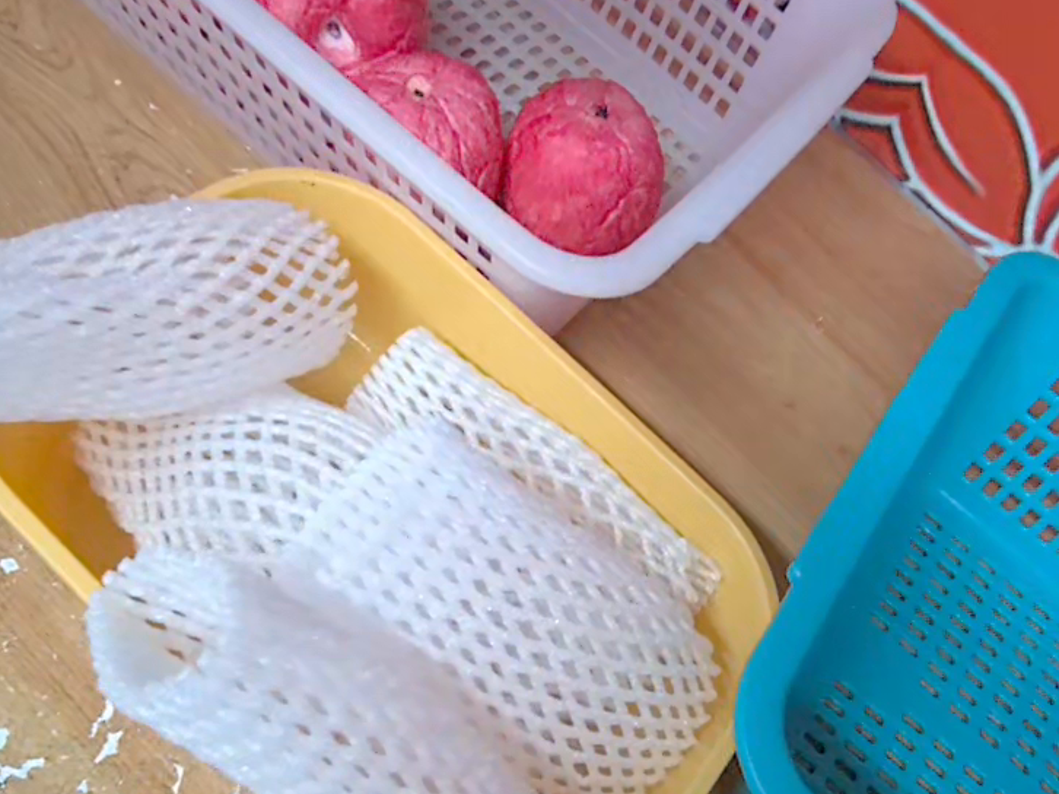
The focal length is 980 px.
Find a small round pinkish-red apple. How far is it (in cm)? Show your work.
Pixel: (584, 174)
Opposite edges: (507, 157), (663, 175)
Apparent span = sqrt((663 - 507)^2 + (175 - 157)^2) = 157 px
Physical span: about 6.4 cm
Distance = focal length * physical span / apparent span = 980 * 6.4 / 157 = 39.9 cm
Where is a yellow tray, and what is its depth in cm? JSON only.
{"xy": [417, 289], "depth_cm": 36.2}
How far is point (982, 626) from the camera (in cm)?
43.1
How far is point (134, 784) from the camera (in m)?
0.305
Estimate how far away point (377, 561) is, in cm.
24.2
